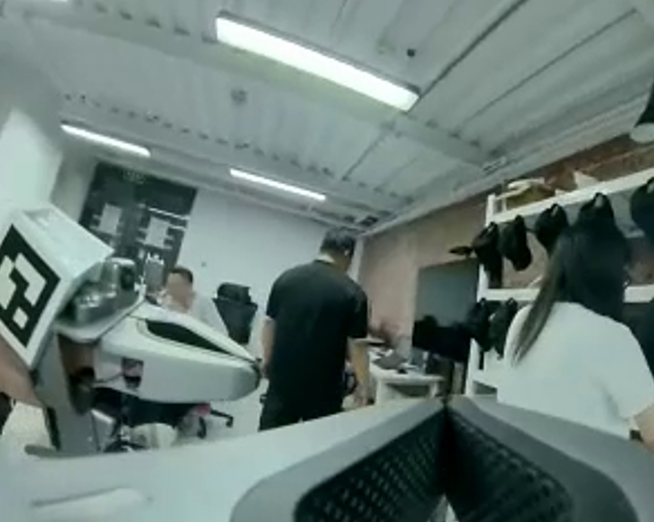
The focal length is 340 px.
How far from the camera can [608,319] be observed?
0.550m

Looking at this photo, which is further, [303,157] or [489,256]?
[303,157]

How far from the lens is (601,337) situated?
0.538 meters

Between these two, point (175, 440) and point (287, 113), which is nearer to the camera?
point (175, 440)

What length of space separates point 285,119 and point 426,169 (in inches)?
63.01

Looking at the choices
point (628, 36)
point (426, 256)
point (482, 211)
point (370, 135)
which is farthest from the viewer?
point (426, 256)

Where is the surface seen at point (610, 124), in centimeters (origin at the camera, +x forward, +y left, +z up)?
(139.4, -160.5, 81.6)

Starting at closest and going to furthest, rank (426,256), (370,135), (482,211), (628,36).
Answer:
(628,36)
(482,211)
(370,135)
(426,256)

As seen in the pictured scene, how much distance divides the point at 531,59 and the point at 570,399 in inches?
76.86

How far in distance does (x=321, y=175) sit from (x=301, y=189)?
0.392 m

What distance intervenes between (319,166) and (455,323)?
116.55 inches

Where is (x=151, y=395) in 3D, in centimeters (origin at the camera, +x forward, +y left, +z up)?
(21.6, 11.6, -8.4)

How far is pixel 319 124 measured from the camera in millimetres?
3264

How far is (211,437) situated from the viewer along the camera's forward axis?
8.949 ft

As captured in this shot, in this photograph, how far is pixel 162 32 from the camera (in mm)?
2211

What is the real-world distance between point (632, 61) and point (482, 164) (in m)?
1.588

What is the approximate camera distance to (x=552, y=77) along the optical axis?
1614 mm

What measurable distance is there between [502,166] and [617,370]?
228.5cm

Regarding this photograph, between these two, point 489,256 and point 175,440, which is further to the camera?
point 175,440

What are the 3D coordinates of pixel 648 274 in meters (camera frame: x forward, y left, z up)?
(1.154, -1.543, -0.102)

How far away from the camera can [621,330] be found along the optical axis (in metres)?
0.523

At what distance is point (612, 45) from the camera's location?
1172 mm

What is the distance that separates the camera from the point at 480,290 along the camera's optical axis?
1631 millimetres
